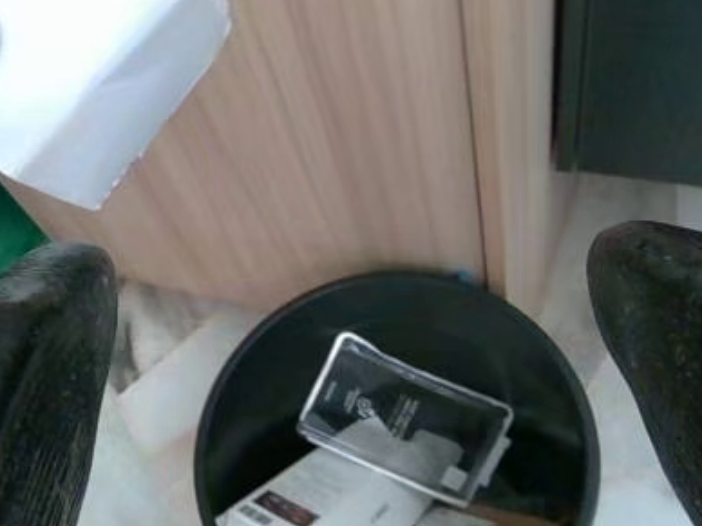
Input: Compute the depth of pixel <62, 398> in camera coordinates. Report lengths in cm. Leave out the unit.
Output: 7.3
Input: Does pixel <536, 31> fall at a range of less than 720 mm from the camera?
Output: yes
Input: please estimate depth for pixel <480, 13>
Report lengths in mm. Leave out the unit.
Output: 426
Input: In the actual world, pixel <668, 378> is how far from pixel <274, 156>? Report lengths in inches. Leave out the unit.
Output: 22.1
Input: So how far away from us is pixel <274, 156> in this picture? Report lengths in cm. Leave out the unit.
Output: 63.1
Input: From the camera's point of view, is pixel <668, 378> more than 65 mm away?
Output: yes
